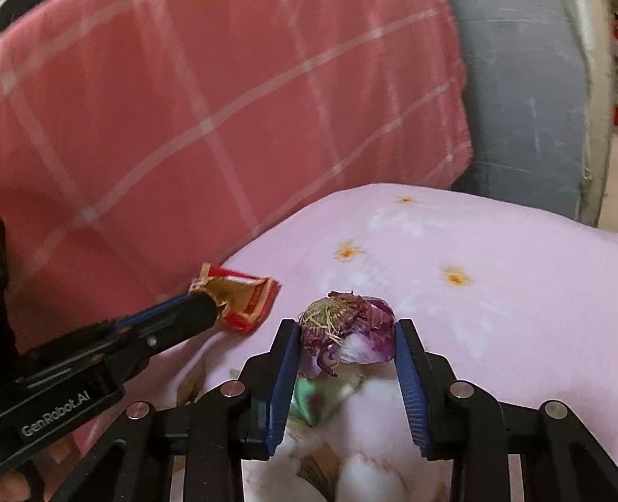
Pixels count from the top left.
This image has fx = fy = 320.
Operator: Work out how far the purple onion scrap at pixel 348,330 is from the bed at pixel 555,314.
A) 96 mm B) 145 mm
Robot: A)
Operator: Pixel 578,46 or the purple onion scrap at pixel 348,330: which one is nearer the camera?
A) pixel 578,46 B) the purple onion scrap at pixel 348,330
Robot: B)
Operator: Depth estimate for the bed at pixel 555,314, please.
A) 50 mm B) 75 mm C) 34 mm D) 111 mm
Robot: D)
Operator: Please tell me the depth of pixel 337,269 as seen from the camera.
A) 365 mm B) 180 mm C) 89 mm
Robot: B)
